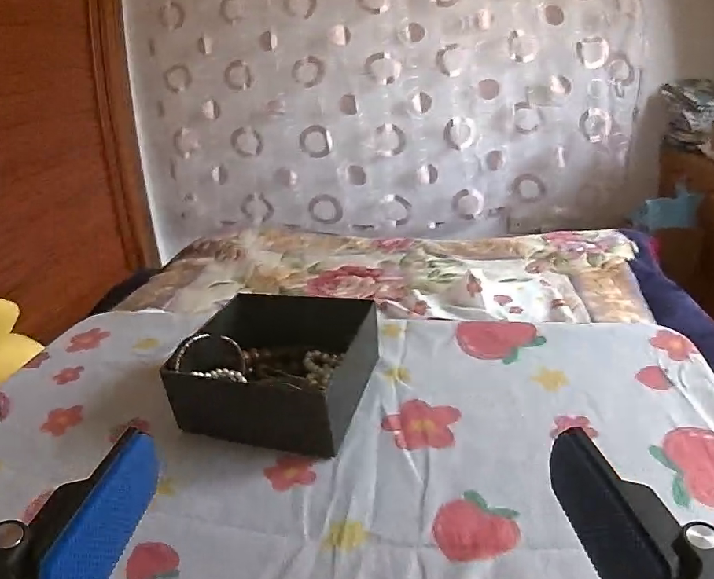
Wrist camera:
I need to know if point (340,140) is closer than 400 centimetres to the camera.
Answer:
Yes
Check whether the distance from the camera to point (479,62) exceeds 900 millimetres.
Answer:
Yes
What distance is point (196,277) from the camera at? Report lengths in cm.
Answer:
125.4 centimetres
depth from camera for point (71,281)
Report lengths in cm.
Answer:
109.6 centimetres
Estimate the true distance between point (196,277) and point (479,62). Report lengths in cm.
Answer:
145.8 centimetres
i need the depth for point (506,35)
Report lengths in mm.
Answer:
1780 millimetres
